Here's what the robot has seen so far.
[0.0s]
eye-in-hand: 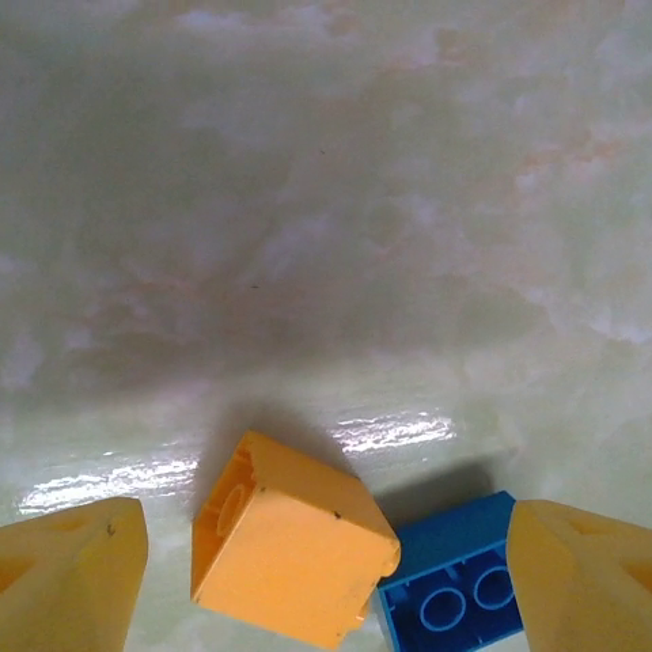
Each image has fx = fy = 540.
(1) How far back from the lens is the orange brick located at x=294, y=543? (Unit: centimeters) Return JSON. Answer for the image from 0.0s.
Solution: {"answer_cm": 11.9}
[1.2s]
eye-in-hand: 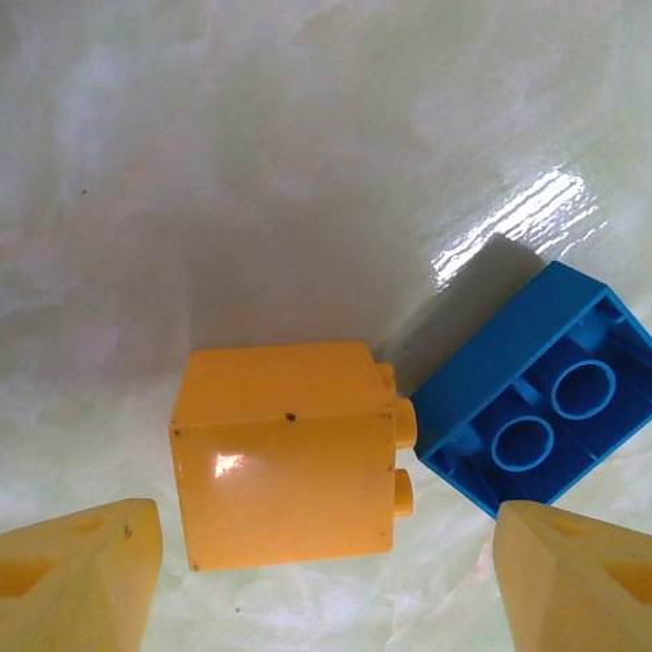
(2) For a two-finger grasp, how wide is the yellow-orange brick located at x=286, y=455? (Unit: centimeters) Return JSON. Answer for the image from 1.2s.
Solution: {"answer_cm": 4.3}
